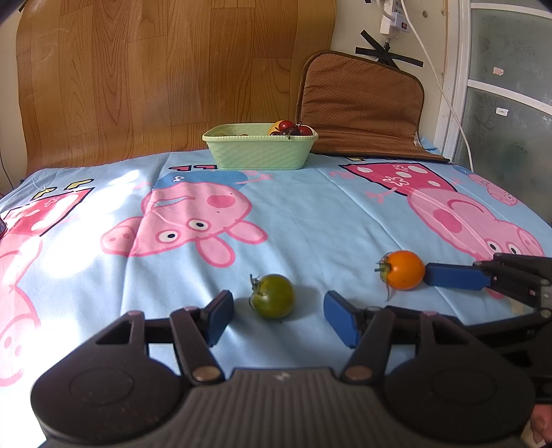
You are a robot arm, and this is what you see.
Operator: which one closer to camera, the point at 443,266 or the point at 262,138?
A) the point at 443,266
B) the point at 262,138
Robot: A
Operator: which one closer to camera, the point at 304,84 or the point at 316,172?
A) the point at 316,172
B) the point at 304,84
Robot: A
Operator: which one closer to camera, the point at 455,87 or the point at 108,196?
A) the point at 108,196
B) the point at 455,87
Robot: A
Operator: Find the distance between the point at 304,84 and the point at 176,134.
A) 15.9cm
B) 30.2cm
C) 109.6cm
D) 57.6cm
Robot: B
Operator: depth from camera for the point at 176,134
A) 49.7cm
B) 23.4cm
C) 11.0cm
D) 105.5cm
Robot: A
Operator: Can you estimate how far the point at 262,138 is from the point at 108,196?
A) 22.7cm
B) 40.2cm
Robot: A
